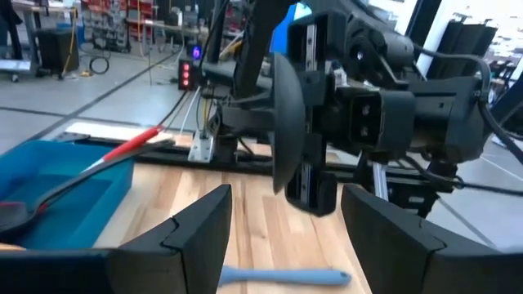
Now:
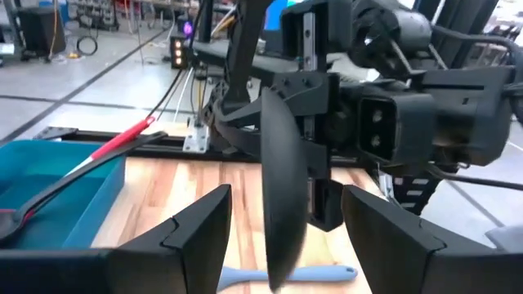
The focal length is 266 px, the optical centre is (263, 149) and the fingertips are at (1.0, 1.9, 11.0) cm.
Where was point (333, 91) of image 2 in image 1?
[330, 88]
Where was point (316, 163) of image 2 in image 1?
[312, 149]
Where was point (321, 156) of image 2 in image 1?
[317, 143]
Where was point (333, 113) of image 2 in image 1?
[329, 107]
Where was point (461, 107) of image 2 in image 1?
[437, 110]
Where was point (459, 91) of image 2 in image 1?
[436, 98]
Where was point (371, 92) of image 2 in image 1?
[361, 90]
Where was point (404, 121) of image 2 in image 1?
[387, 109]
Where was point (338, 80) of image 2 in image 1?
[334, 79]
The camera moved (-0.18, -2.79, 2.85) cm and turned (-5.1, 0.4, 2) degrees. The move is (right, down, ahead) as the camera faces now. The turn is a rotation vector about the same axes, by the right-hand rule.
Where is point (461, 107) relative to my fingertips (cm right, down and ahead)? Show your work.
In image 1: (437, 110)
Lens distortion: small
With the camera's turn undone = (437, 110) rotated by (5.1, -0.4, -2) degrees = (436, 80)
Disparity in y = 80 − 107 = -27 px
Pixels from centre = 80 − 149 = -69 px
Depth = (focal length × move down − pixels from centre × move ahead) / disparity = (266 × (-2.79) − (-69) × 2.85) / (-27) = (-742.14 − (-196.65)) / (-27) = -545.49 / (-27) = 20.2 cm
Right of the camera ≈ 15.2 cm
Down from the camera ≈ -3.2 cm
Offset = (right, down, depth) − fingertips = (15.2, -3.2, 20.2) − (1.0, 1.9, 11.0) = (14.2, -5.1, 9.2) cm
If I closed now, would that point be between the fingertips? no
